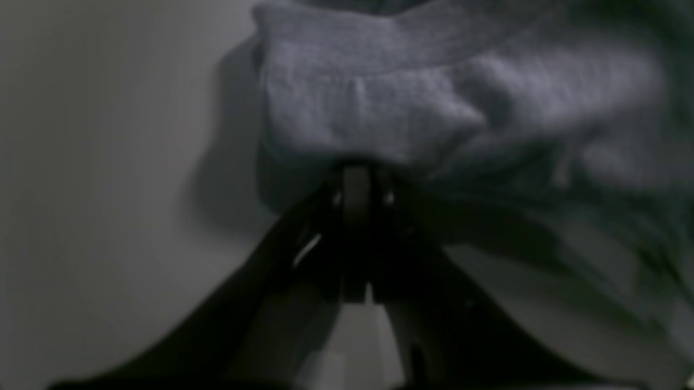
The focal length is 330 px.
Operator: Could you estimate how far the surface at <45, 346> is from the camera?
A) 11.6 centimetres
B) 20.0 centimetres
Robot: A
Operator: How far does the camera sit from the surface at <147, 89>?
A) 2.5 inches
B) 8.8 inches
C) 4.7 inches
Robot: C
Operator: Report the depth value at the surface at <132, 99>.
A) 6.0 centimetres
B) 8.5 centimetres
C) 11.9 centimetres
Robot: C
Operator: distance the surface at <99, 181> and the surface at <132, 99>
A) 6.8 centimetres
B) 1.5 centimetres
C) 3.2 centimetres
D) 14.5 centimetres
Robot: C
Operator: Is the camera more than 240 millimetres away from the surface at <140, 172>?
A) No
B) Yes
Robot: A
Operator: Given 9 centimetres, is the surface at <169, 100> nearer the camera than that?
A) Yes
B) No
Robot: B
